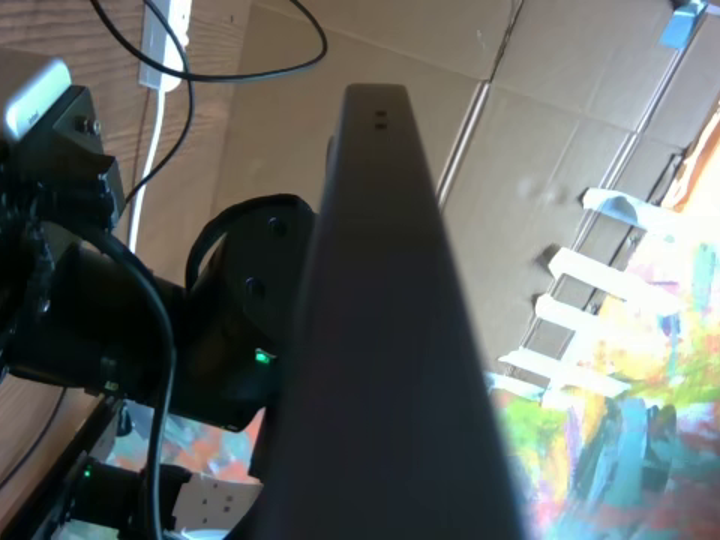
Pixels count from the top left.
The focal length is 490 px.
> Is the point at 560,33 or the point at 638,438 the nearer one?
The point at 560,33.
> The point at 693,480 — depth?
About 50.8 in.
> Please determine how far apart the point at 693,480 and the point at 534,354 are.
About 23.9 in.
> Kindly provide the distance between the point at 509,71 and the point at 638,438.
About 37.7 in.
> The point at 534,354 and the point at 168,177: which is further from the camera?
The point at 534,354.
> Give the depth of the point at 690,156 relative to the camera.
About 37.1 in.
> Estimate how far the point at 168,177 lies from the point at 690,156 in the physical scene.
About 36.8 in.
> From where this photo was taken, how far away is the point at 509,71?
About 34.7 in.
